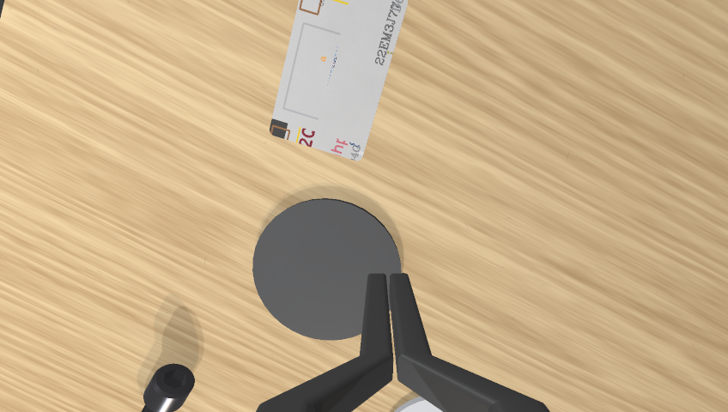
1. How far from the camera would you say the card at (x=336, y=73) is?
about 173 millimetres
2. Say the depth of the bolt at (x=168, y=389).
about 196 millimetres
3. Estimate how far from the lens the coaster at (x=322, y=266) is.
about 192 millimetres
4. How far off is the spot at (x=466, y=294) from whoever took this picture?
about 194 millimetres
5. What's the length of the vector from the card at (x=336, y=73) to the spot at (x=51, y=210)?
about 193 millimetres
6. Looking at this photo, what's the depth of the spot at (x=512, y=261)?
about 189 millimetres
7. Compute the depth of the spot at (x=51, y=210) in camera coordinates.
about 199 millimetres
